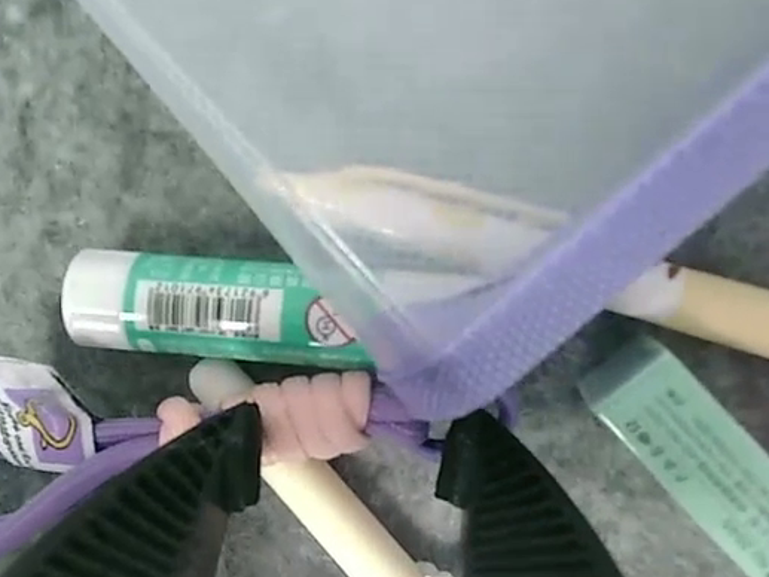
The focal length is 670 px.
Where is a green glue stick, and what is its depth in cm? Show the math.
Location: (211, 310)
Edge pixels: (63, 295), (337, 318)
Size in pixels = sqrt((337 - 63)^2 + (318 - 295)^2) = 275 px
Actual size: about 5.4 cm
Distance = focal length * actual size / size in pixels = 670 * 5.4 / 275 = 13.2 cm
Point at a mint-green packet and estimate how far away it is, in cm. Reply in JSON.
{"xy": [681, 434], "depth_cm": 11.4}
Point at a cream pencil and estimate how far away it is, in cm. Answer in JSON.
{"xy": [351, 530], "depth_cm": 13.7}
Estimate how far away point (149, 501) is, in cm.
9.6
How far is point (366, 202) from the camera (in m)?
0.132
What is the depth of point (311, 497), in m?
0.136
